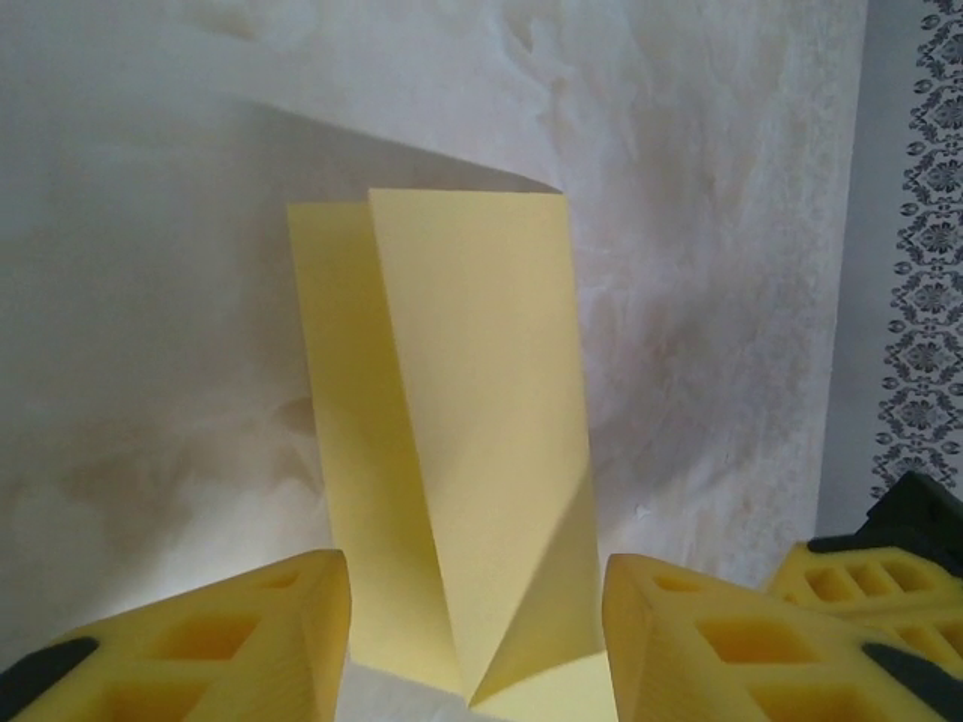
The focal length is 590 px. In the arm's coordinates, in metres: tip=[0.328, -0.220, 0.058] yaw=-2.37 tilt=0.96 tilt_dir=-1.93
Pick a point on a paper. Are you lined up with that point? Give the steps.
Paper: pixel (437, 294)
Going straight down, the gripper lands at: (311, 521)
Gap right in the image ~ 0.012 m
Gap up in the image ~ 0.045 m
Image right, in the arm's axes = (cos(yaw), sin(yaw)) = (cos(-2.37), sin(-2.37)) = (-0.717, -0.697)
Image up, in the arm's axes = (-sin(yaw), cos(yaw)) = (0.697, -0.717)
Move = gap right * image right + gap up * image up = 0.012 * (-0.717, -0.697) + 0.045 * (0.697, -0.717) = (0.023, -0.041) m
Goal = tip + move = (0.328, -0.220) + (0.023, -0.041) = (0.351, -0.261) m
Distance to move = sqrt(0.023**2 + (-0.041)**2) = 0.047 m
Lined up (within 0.02 m)? 0.047 >= 0.02, so no
